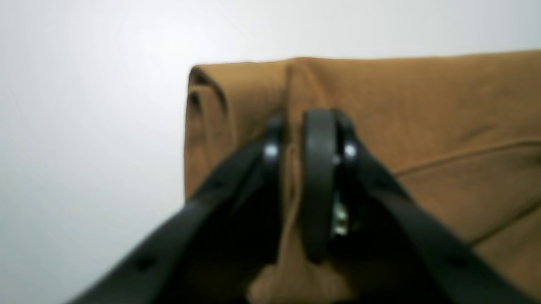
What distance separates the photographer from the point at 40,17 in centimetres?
15.8

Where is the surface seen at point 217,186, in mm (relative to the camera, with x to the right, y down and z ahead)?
(-13, 9, 91)

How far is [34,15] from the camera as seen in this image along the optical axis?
0.520 feet

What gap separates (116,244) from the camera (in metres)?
0.152

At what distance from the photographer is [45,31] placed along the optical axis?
0.158m

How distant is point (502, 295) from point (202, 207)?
0.198 ft

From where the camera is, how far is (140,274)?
63 millimetres

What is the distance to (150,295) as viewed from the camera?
5.8 centimetres

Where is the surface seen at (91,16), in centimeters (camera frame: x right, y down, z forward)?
(-7.6, -5.8, 15.9)

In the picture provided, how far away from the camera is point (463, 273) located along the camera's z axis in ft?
0.190

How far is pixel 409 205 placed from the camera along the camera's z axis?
0.078 m

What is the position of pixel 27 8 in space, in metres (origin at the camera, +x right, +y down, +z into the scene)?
(-0.102, -0.060, 0.159)

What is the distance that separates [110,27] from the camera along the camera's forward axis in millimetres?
159
